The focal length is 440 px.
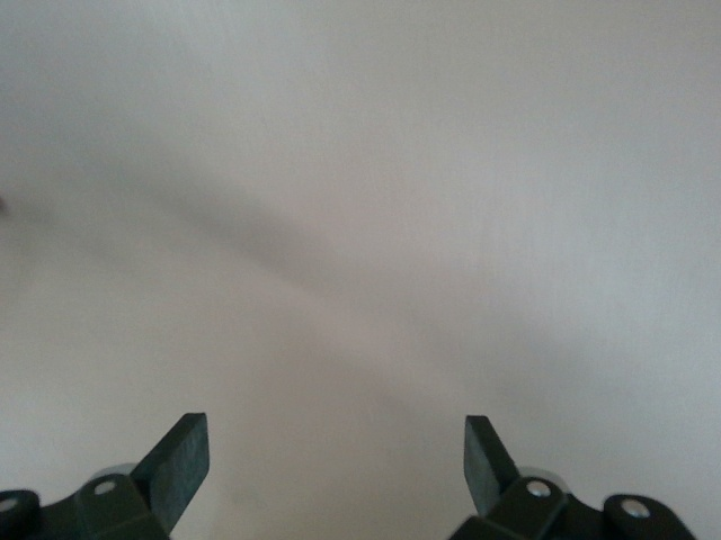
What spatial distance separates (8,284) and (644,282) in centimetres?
42.7

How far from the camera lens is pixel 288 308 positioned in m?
0.29

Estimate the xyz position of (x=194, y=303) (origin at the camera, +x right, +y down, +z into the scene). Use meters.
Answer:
(-0.113, 0.019, 0.291)

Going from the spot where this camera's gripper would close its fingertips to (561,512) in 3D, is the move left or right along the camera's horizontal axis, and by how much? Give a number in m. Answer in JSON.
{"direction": "right", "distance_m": 0.055}

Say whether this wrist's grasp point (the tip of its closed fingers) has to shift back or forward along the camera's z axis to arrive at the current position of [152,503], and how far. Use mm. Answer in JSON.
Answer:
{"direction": "back", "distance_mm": 52}

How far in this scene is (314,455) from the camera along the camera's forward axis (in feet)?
1.07

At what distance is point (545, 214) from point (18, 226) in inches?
13.26

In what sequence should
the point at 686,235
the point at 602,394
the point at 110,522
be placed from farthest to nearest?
the point at 602,394 → the point at 686,235 → the point at 110,522

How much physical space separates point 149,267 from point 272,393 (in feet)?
0.39

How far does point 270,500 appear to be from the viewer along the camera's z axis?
0.34 meters

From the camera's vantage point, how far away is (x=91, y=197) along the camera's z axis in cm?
27.0

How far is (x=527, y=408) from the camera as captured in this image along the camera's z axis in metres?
0.33

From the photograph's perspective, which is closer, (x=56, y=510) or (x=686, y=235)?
(x=56, y=510)

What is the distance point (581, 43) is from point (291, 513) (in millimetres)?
385

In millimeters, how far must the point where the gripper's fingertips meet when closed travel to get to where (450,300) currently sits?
157

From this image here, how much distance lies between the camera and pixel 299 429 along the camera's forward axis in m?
0.32

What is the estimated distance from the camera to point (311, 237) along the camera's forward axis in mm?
282

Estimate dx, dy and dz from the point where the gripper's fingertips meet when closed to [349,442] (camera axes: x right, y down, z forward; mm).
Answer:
(0, 63, 161)

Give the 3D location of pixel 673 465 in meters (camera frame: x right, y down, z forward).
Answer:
(0.247, 0.152, 0.345)

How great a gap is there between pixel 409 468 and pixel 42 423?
270 mm

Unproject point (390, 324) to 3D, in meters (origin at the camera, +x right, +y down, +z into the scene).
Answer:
(0.018, 0.034, 0.301)

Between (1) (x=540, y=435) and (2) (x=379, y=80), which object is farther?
(1) (x=540, y=435)

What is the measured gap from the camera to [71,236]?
27.6 centimetres

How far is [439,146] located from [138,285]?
0.704ft

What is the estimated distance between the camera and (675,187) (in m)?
0.28

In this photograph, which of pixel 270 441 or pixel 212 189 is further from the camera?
pixel 270 441

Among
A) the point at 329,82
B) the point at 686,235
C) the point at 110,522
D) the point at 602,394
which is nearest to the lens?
the point at 110,522
